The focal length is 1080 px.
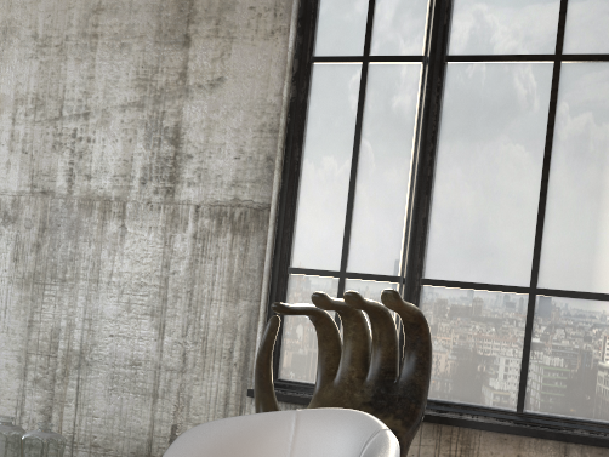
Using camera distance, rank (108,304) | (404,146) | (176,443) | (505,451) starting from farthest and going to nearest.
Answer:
(108,304) > (404,146) > (505,451) > (176,443)

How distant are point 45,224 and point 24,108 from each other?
2.17 feet

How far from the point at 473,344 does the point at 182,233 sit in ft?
5.06

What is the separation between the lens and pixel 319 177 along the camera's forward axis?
5.27m

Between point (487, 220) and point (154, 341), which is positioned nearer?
point (487, 220)

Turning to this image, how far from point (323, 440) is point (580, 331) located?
1.51 metres

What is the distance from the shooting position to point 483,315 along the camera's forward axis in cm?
491

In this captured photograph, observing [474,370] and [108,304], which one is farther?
[108,304]

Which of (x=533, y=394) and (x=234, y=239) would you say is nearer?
(x=533, y=394)

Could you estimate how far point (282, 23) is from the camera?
17.5 ft

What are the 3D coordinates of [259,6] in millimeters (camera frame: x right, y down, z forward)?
(-228, -1086, 5387)

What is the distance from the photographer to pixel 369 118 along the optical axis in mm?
5223

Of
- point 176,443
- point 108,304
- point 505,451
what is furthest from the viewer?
point 108,304

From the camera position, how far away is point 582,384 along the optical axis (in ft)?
15.5

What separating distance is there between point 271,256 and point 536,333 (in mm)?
1312

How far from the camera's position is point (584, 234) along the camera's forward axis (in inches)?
189

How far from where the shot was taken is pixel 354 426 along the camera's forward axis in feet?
12.2

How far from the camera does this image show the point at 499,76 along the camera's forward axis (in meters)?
5.02

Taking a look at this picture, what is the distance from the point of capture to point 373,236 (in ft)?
16.9

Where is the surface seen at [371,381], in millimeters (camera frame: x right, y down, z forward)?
(280, 636, 4473)

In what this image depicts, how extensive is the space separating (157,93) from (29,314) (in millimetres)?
1359

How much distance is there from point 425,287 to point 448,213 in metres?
0.35

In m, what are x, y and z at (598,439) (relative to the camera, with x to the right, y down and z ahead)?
(1.22, 0.88, 4.52)
